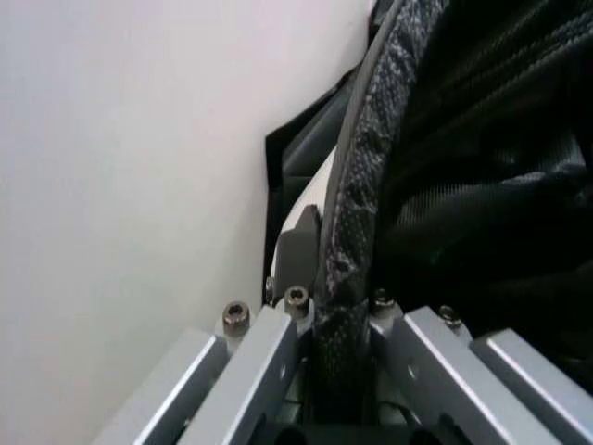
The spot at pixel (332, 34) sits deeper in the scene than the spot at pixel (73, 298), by 5.6 cm.
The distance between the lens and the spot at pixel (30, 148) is 30.3 cm.
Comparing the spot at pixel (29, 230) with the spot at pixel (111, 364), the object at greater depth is the spot at pixel (111, 364).
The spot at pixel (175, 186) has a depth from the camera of 35.7 cm.
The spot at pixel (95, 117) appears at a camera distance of 31.8 cm.
